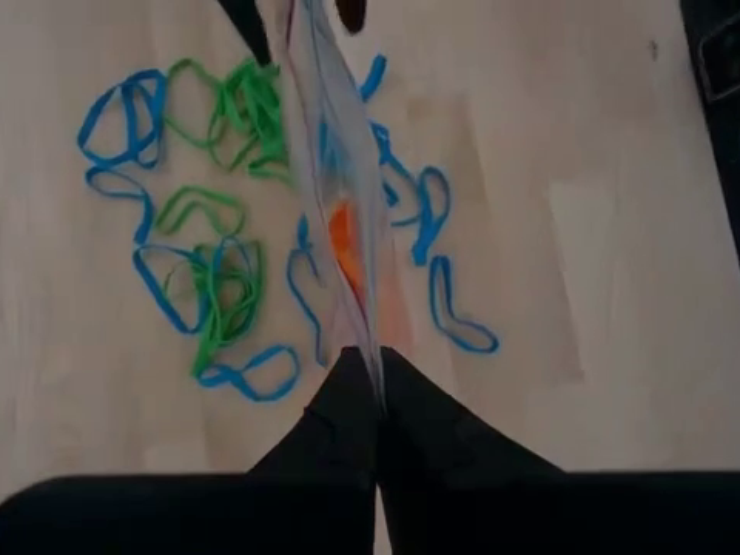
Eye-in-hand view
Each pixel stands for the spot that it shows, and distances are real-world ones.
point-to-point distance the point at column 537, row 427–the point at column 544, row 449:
15 millimetres
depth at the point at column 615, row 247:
353 millimetres
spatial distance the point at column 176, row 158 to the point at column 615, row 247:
311 millimetres
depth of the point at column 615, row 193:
357 millimetres
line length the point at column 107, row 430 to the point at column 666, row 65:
465 millimetres
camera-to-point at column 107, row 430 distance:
324 millimetres
